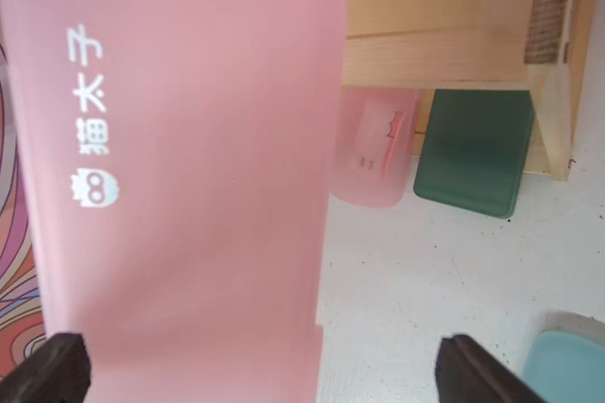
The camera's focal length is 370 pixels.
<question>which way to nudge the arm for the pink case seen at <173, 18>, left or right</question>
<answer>left</answer>
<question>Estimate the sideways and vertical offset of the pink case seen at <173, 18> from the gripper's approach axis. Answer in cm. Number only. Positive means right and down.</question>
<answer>-2.2, -7.5</answer>
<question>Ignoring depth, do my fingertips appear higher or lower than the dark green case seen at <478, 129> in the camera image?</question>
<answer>lower</answer>
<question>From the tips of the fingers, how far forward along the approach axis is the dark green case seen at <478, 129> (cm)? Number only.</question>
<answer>19.5</answer>
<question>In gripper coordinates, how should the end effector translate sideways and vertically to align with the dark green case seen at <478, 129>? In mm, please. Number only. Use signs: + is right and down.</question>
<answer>+160, +25</answer>
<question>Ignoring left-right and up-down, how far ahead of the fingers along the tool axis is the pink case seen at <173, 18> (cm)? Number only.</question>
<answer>2.4</answer>
